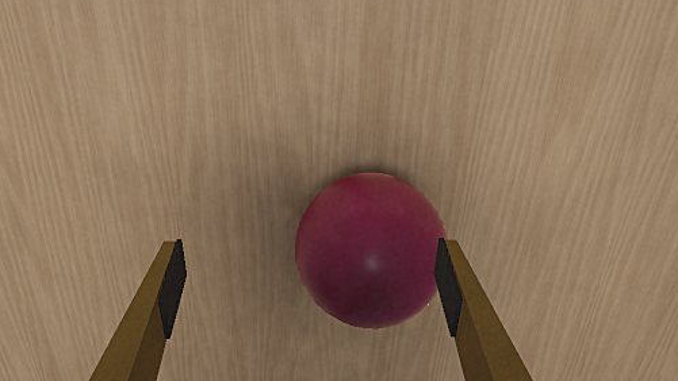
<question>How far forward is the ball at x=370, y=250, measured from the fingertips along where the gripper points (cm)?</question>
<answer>Approximately 4.7 cm.</answer>
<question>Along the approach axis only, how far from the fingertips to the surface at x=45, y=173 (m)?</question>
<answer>Approximately 0.108 m.</answer>
